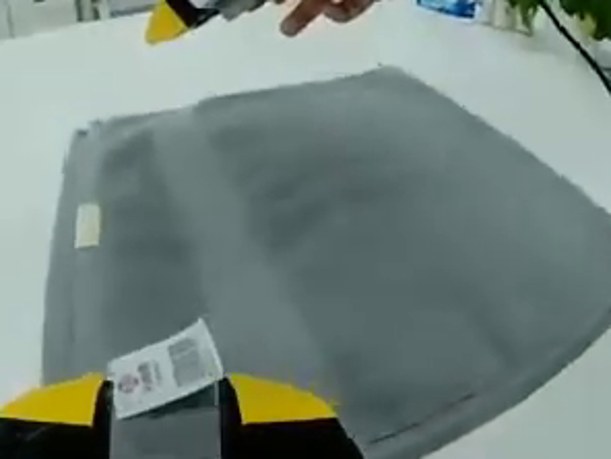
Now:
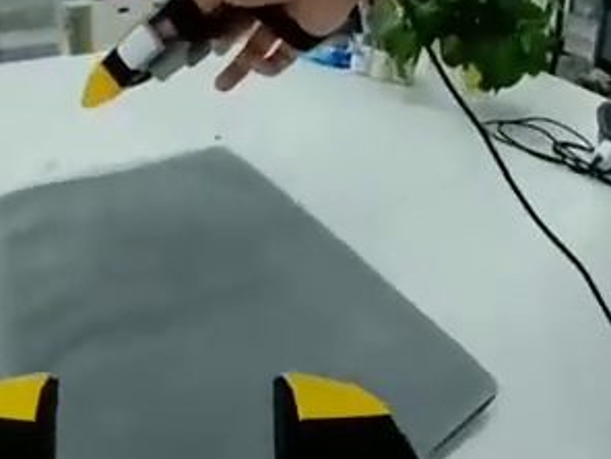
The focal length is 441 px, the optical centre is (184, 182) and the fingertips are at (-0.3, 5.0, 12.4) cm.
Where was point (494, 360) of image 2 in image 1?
out of view
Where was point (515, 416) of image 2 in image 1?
out of view
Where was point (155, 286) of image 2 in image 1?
[364, 173]
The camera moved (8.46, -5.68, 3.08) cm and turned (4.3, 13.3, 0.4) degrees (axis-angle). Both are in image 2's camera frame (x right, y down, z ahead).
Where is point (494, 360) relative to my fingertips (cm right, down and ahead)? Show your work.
In image 1: out of view, so can't triangulate
Estimated depth ≈ 21.5 cm
Right of the camera ≈ 20.1 cm
Down from the camera ≈ 11.5 cm
From the fingertips = (right, down, depth) - fingertips = (20.1, 11.5, 21.5) - (-0.3, 5.0, 12.4) = (20.4, 6.5, 9.1) cm
Between the fingers? no
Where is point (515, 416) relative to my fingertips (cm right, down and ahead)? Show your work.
In image 1: out of view, so can't triangulate
Estimated depth ≈ 17.4 cm
Right of the camera ≈ 19.4 cm
Down from the camera ≈ 13.7 cm
From the fingertips = (right, down, depth) - fingertips = (19.4, 13.7, 17.4) - (-0.3, 5.0, 12.4) = (19.7, 8.7, 5.0) cm
Between the fingers? no
